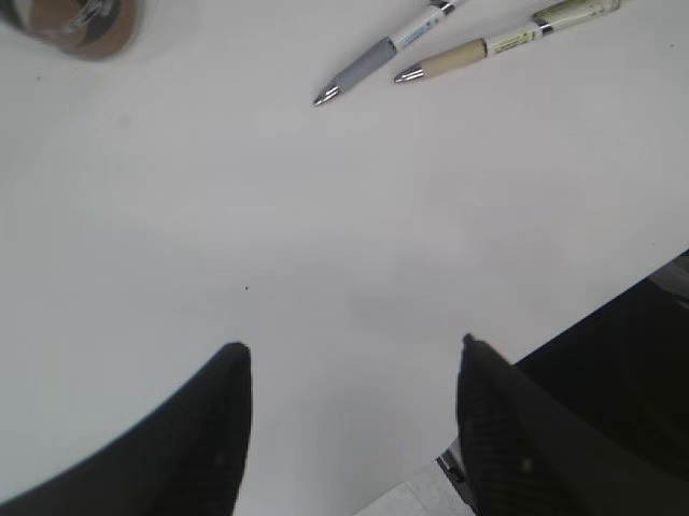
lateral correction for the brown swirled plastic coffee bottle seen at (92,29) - left
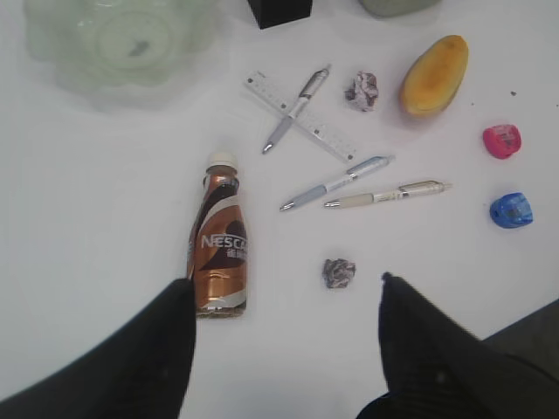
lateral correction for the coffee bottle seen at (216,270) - left
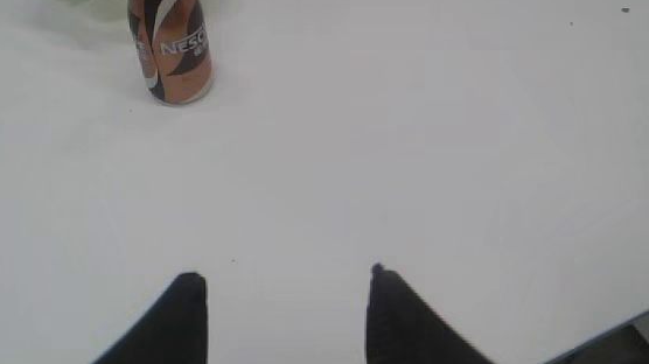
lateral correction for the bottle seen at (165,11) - left
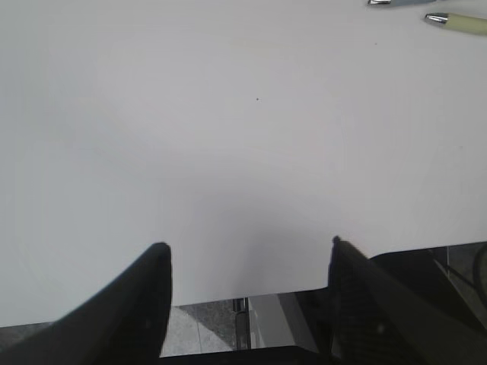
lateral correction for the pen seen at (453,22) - right
